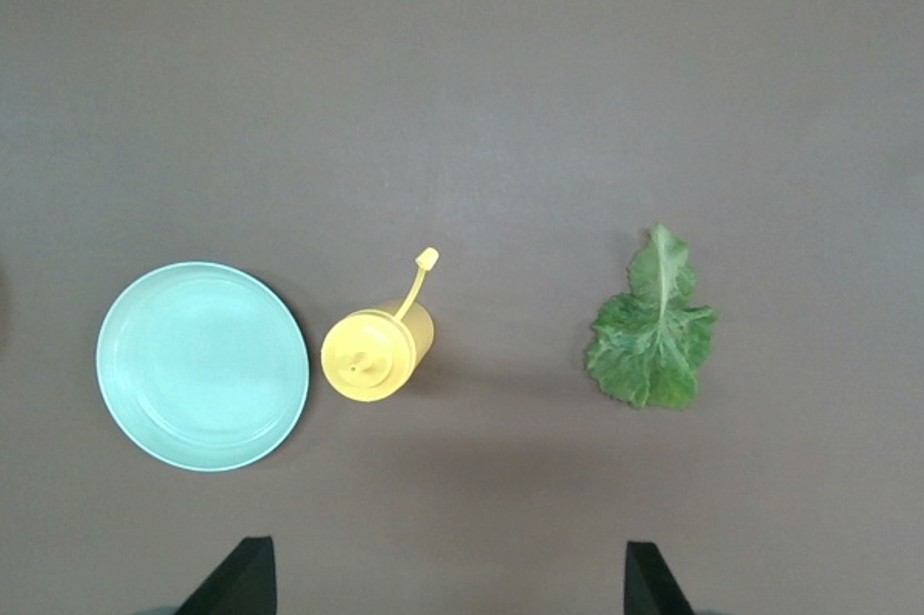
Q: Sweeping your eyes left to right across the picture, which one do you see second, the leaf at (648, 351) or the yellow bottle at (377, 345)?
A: The leaf.
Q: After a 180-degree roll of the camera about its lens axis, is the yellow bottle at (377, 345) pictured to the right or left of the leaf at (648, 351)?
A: Right.
